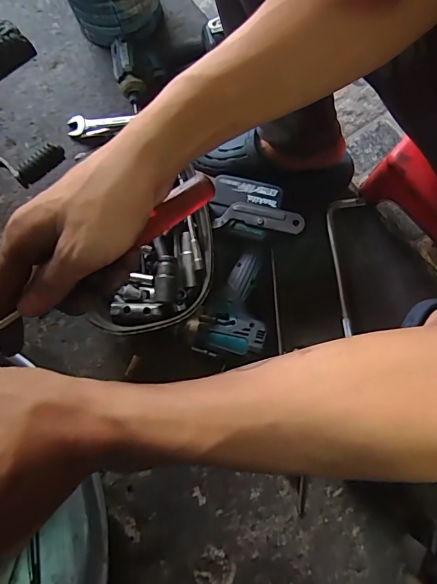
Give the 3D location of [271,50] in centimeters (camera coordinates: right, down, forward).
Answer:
(3.2, -14.8, 23.3)

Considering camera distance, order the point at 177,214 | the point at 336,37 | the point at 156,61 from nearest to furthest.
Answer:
1. the point at 336,37
2. the point at 177,214
3. the point at 156,61

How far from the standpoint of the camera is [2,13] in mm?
739

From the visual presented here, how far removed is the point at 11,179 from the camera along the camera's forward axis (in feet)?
2.196

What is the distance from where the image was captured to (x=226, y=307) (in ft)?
1.879

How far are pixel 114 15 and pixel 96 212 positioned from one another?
1.886ft

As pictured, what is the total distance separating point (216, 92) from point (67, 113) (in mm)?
541

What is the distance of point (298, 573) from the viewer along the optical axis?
56.4 centimetres

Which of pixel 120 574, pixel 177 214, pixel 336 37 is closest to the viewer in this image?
pixel 336 37

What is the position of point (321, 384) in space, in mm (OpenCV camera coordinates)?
(59, 50, 249)

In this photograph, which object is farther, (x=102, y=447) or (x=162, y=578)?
(x=162, y=578)

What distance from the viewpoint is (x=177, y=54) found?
2.133 feet

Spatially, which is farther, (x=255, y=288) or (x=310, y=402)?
(x=255, y=288)

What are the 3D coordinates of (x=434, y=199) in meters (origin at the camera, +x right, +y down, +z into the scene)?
(0.278, -0.120, 0.507)

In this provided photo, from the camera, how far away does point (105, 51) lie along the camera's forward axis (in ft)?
2.315

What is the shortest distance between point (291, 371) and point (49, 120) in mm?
636

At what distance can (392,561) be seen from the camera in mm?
553

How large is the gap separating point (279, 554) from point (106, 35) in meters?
0.807

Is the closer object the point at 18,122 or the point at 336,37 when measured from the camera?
the point at 336,37

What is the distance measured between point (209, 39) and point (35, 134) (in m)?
0.326

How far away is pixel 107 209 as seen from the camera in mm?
242

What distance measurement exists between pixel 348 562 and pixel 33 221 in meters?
0.547

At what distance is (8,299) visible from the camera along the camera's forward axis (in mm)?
281
